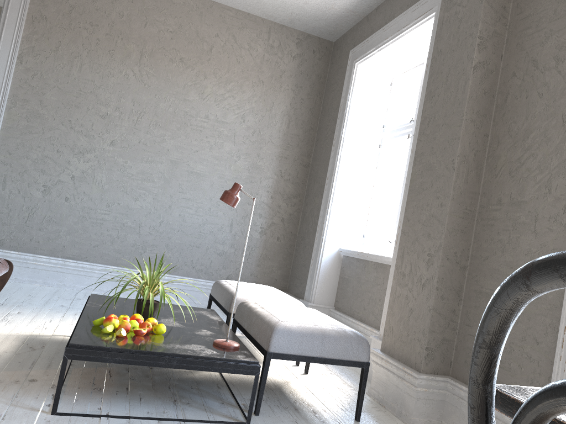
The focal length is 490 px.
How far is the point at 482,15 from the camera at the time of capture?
285 centimetres

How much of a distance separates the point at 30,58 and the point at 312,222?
3239mm

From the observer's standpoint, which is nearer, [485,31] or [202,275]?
[485,31]

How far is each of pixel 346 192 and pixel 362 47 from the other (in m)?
1.46

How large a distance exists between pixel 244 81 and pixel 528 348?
4167 mm

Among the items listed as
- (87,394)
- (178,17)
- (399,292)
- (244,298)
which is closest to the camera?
(87,394)

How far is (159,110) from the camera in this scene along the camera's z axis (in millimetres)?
5166

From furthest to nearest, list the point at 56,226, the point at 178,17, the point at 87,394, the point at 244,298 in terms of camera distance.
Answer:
the point at 178,17 > the point at 56,226 > the point at 244,298 > the point at 87,394

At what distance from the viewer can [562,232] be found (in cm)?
226

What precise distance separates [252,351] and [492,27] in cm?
274

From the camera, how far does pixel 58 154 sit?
4.85 meters

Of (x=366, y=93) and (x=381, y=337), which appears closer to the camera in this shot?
(x=381, y=337)

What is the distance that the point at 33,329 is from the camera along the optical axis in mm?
3193

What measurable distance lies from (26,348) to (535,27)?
337cm

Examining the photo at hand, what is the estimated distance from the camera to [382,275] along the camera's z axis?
4.14 m

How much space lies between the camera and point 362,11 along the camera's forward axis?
196 inches

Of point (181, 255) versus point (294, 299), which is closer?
point (294, 299)

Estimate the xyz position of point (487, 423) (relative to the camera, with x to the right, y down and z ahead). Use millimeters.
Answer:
(167, 193, 446)

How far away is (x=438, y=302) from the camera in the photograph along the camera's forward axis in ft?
9.05

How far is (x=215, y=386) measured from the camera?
2.74 m

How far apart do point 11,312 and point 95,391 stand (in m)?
1.65

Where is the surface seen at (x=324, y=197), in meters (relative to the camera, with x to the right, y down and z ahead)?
(0.21, -0.15, 5.05)

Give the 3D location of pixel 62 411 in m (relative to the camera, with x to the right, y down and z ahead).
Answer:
(-1.02, 0.84, 2.06)
